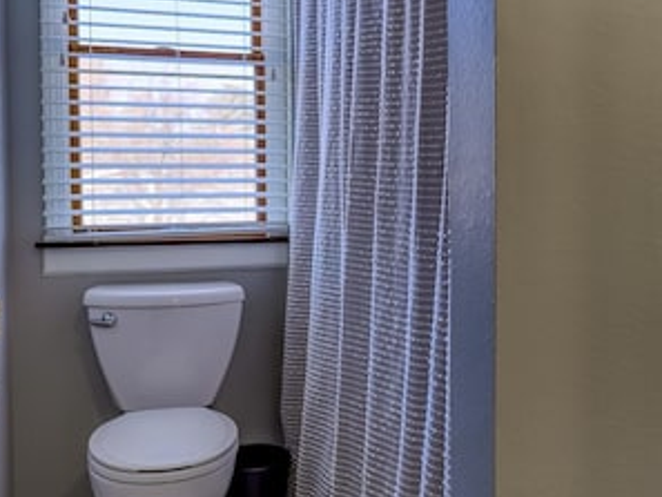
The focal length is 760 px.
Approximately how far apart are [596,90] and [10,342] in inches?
78.1

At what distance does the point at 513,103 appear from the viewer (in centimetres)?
102

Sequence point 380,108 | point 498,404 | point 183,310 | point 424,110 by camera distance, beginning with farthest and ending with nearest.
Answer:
point 183,310 → point 380,108 → point 424,110 → point 498,404

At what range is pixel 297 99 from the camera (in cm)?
240

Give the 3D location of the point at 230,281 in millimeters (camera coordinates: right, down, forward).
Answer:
(-323, 109, 2567)

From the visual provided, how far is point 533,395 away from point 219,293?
1462 millimetres

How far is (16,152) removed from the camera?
7.96 feet

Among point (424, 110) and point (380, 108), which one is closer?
point (424, 110)

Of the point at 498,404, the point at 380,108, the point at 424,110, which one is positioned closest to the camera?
the point at 498,404

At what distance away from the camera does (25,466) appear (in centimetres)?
248

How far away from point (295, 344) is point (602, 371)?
1.40 meters

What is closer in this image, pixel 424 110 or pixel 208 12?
pixel 424 110

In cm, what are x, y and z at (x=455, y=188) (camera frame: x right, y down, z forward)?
(20, -9, 116)

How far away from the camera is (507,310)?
104 centimetres

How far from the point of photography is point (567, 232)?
1.06 meters

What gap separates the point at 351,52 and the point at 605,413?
120 centimetres

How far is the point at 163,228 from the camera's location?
8.30 ft

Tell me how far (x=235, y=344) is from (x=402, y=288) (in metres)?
0.98

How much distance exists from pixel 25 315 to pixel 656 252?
1.97 meters

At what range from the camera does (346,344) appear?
1.96 meters

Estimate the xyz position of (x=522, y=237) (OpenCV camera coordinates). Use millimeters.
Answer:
(269, -16, 1040)

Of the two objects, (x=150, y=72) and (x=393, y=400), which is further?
(x=150, y=72)

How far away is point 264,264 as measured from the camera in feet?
8.56
